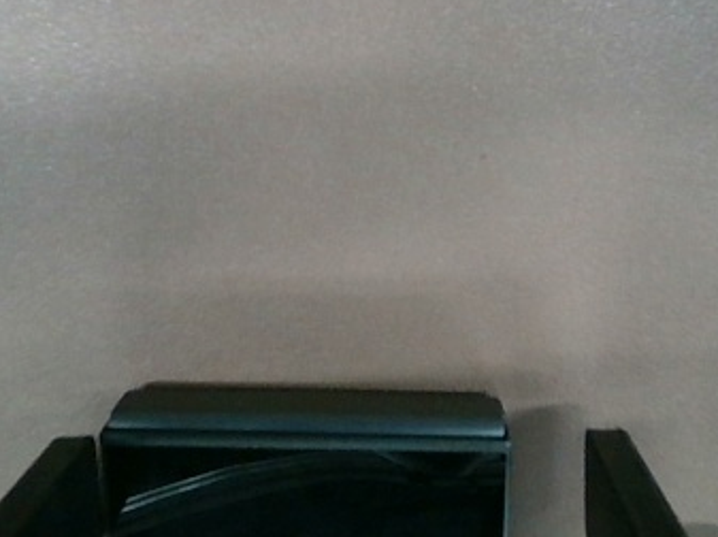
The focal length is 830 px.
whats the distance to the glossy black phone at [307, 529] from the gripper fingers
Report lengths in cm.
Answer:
2.3 cm
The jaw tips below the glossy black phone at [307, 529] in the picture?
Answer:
no
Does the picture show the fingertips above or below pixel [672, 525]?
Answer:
above
